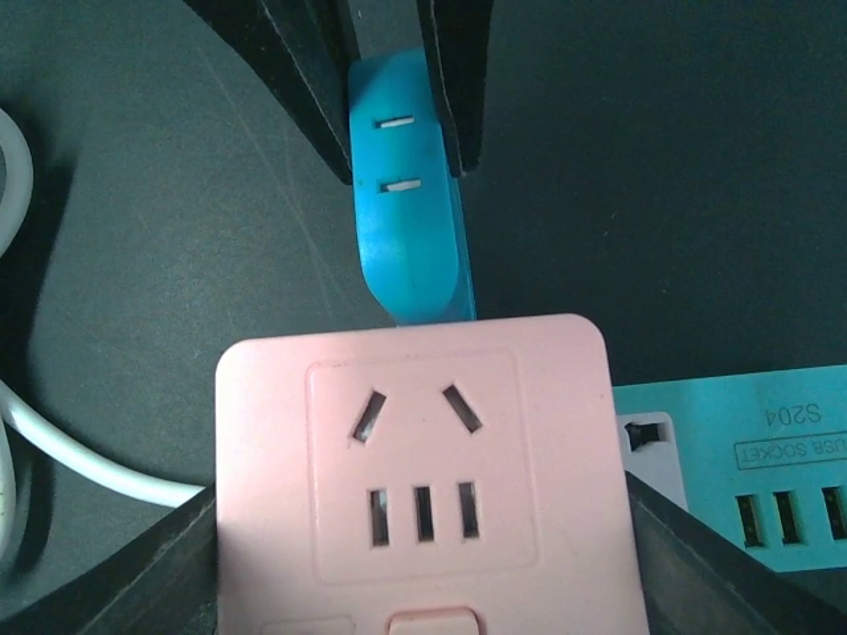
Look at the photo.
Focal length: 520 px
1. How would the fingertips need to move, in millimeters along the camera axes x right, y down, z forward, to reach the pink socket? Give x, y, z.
(-3, -12, -20)
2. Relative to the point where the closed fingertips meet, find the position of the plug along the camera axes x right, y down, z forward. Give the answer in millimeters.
(-4, -45, -8)
